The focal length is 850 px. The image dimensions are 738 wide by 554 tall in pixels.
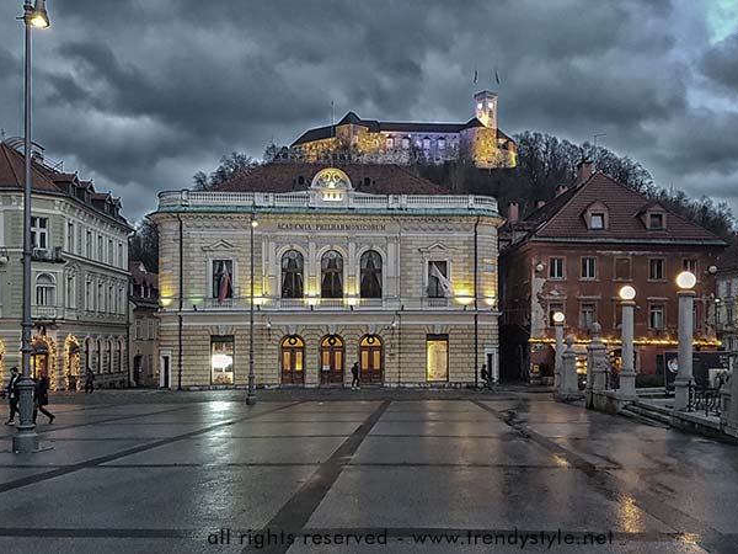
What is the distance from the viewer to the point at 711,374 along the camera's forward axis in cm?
2648

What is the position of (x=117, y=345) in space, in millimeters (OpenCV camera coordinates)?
(-18679, 5079, 64341)

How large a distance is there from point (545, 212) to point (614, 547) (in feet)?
183

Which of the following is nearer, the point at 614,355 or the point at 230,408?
the point at 230,408

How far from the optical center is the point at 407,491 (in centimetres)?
1278

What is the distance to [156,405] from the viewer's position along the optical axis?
3745cm

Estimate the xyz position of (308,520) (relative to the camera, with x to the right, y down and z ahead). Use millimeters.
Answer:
(-772, 3090, 10885)

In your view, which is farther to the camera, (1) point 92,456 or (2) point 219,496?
(1) point 92,456

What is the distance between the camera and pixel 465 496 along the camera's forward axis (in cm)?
1233

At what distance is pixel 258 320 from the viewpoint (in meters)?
51.0

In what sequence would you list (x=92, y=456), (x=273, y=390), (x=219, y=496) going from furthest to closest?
(x=273, y=390)
(x=92, y=456)
(x=219, y=496)

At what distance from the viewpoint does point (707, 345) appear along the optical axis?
2081 inches

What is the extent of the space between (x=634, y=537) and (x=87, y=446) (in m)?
14.0

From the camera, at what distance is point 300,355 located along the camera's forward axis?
169 feet

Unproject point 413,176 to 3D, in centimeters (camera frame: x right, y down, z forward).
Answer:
(302, -674, 5717)

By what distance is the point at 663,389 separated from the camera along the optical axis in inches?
1328

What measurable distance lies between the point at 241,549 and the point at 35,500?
186 inches

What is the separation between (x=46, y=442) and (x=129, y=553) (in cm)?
1269

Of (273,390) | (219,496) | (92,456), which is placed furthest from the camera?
(273,390)

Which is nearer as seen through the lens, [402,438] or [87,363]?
[402,438]

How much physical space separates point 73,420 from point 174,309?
74.5ft

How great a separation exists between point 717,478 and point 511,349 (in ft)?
153

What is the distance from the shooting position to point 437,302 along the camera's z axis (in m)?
51.8
